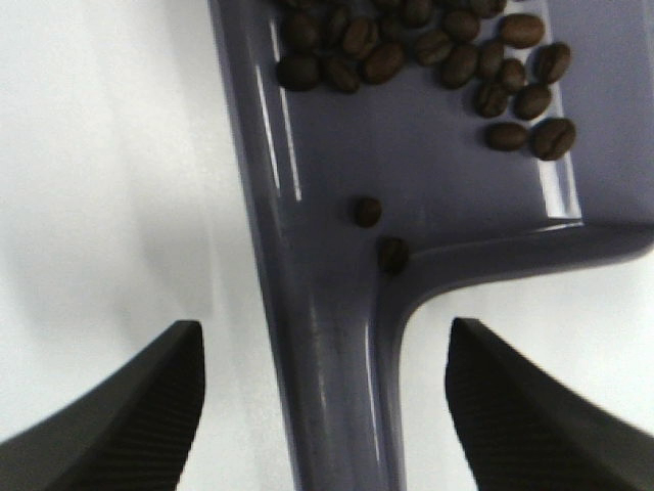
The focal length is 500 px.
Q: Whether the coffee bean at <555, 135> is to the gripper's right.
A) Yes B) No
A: A
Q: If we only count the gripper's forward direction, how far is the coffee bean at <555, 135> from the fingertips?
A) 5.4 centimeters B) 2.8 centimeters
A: B
